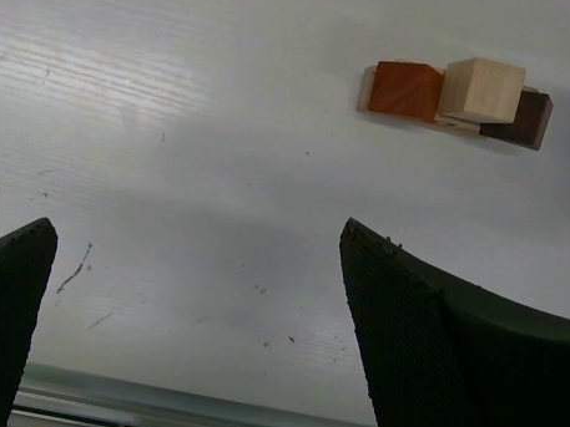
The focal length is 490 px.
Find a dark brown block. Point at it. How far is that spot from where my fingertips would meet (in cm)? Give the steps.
Where the fingertips would meet: pixel (194, 226), depth: about 14.9 cm
Dark brown block: pixel (526, 132), depth: about 27.6 cm
Forward = object depth - fingertip depth = 27.6 - 14.9 = 12.7 cm
Right of the fingertips: about 18.4 cm
Down from the fingertips: about -3.9 cm
Straight-line distance = sqrt(forward^2 + right^2 + down^2) = sqrt(12.7^2 + 18.4^2 + (-3.9)^2) = 22.7 cm
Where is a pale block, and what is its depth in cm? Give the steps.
Pixel: (482, 89)
Opposite edges: (475, 122), (487, 60)
Size in pixels = sqrt((487 - 475)^2 + (122 - 60)^2) = 63 px
Real size: about 3.4 cm
Depth = focal length * real size / size in pixels = 490 * 3.4 / 63 = 26.4 cm
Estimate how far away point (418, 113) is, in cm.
27.0
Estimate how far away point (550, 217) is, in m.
0.346
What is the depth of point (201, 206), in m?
0.327
